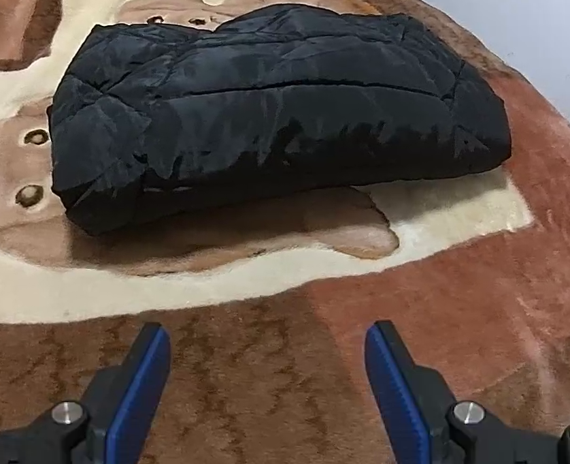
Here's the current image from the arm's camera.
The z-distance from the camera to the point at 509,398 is 29.2 cm.
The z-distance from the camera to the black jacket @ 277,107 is 34.7 cm.
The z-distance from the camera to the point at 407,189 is 46.1 cm.
